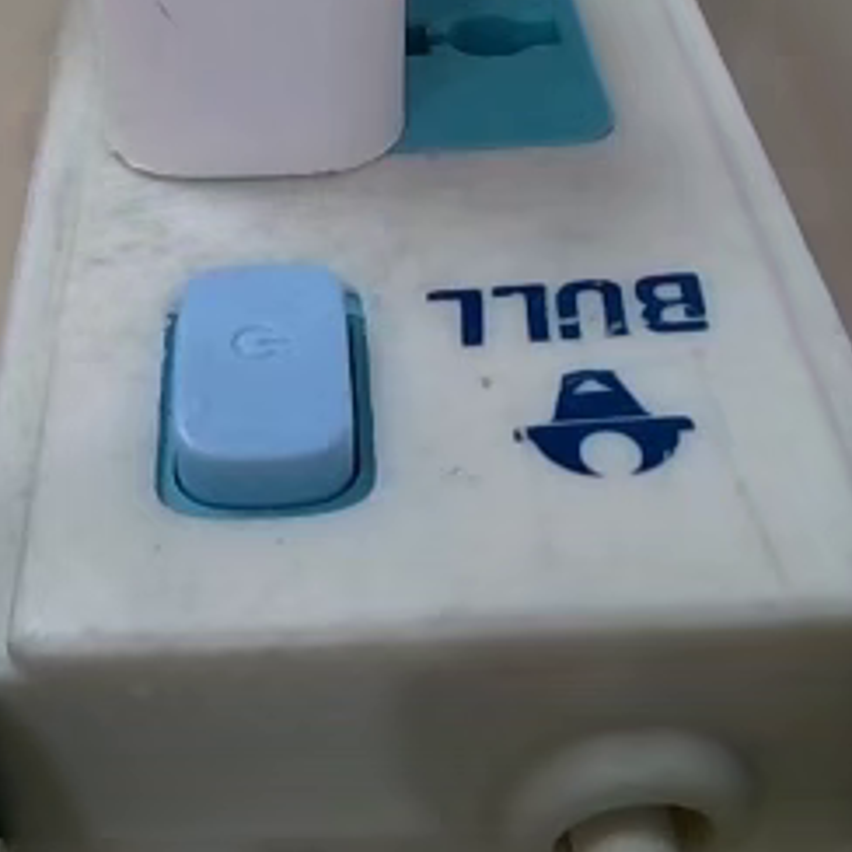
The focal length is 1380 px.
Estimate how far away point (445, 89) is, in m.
0.107
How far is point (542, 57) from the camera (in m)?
0.110
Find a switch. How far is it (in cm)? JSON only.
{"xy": [263, 413], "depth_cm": 8.0}
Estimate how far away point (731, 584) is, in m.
0.073
